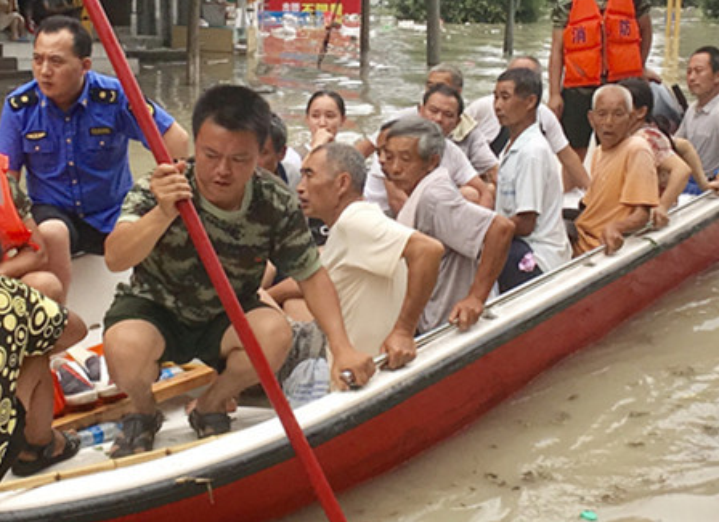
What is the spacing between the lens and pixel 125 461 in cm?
303

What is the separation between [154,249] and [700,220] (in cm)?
336

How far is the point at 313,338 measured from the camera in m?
4.09

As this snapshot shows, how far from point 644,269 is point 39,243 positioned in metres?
2.77

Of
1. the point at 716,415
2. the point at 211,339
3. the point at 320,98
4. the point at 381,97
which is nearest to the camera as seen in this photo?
the point at 211,339

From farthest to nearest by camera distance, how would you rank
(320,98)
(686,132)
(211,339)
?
(686,132) → (320,98) → (211,339)

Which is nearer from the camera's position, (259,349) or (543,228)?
(259,349)

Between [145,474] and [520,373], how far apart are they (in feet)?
6.41

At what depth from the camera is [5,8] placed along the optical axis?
17.6 metres

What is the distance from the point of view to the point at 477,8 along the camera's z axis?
130 feet

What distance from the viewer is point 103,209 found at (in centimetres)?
457

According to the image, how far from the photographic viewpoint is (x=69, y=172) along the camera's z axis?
444 centimetres

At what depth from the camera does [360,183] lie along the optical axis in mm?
4006

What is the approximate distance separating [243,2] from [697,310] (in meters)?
18.3

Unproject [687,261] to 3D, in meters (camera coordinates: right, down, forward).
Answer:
(1.66, 0.00, 6.08)

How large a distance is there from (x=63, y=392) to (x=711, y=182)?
3.90 metres

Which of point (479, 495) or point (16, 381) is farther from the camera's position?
point (479, 495)

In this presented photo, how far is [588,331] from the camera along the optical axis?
508 cm

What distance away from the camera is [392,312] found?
3975mm

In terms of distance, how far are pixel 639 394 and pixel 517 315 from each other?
834 mm

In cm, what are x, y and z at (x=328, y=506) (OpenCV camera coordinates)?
(-8, 62, 302)

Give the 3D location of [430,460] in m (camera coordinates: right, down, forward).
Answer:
(0.24, 0.67, 4.02)

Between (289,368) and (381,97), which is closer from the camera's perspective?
(289,368)
